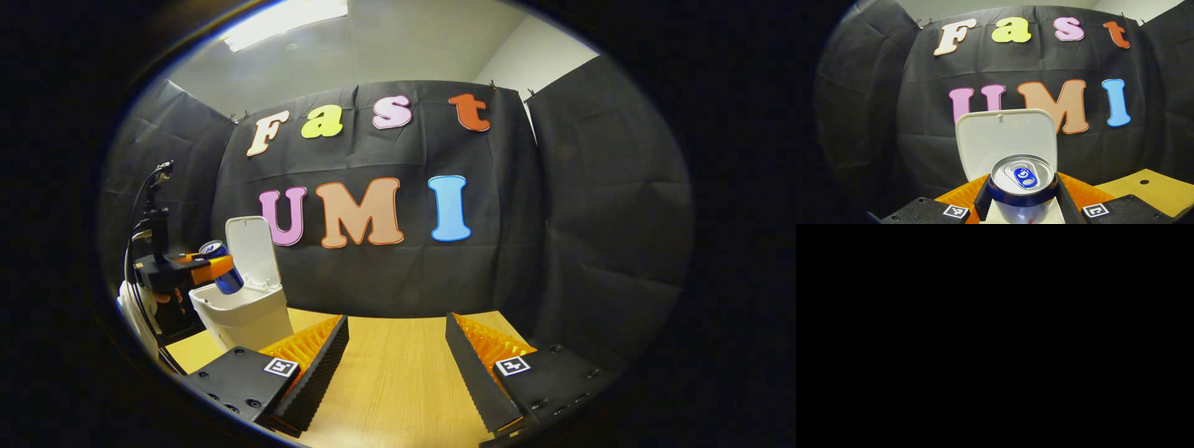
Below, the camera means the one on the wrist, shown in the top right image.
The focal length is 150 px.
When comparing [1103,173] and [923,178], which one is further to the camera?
[923,178]

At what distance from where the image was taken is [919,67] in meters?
0.760

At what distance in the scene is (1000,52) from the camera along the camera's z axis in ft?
2.193

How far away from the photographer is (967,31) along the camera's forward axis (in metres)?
0.729

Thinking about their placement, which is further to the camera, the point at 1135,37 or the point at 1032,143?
the point at 1135,37

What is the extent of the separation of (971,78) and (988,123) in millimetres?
505

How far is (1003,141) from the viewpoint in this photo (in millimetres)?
237

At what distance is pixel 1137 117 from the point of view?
1.545 ft

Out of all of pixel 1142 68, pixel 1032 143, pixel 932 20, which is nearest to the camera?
pixel 1032 143

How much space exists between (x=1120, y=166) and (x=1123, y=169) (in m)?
0.039

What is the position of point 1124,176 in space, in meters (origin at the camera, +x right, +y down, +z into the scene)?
(0.704, 0.455, 0.477)

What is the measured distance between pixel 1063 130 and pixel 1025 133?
455 mm

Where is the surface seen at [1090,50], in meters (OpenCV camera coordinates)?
(0.501, -0.384, 0.568)

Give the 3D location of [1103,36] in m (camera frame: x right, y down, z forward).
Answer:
(0.618, -0.516, 0.549)

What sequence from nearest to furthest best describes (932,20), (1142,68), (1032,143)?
(1032,143)
(1142,68)
(932,20)

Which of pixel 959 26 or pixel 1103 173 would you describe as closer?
pixel 1103 173

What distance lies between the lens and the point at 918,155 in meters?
0.716

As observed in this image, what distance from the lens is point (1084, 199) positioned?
7.1 cm

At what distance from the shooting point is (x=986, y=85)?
26.06 inches

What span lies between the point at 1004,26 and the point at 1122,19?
0.913 metres

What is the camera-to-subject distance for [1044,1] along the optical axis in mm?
1355

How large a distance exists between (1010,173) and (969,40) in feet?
2.643

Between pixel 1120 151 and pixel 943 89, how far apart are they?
102.8cm
